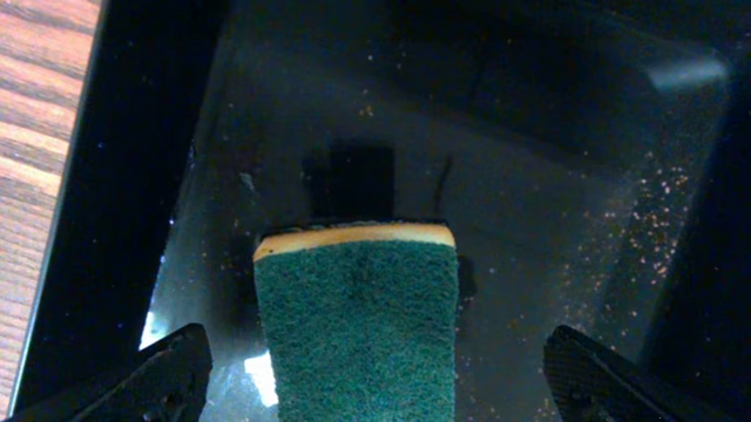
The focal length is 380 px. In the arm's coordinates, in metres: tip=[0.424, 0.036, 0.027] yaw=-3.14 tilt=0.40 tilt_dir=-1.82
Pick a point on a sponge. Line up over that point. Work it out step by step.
Sponge: at (357, 317)
Spot straight below the gripper: (373, 345)
Gap right in the picture ≈ -0.004 m
Gap up in the picture ≈ 0.008 m
Picture right, in the arm's axes = (cos(yaw), sin(yaw)) = (cos(-3.14), sin(-3.14)) = (-1.000, -0.002)
Picture up, in the arm's axes = (-sin(yaw), cos(yaw)) = (0.002, -1.000)
Move = gap right × picture right + gap up × picture up = -0.004 × (-1.000, -0.002) + 0.008 × (0.002, -1.000) = (0.004, -0.008) m
Target = tip + move = (0.424, 0.036) + (0.004, -0.008) = (0.428, 0.028) m
Length of the move = √(0.004² + (-0.008)²) = 0.009 m
Already lined up (within 0.02 m)? 0.009 < 0.02, so yes
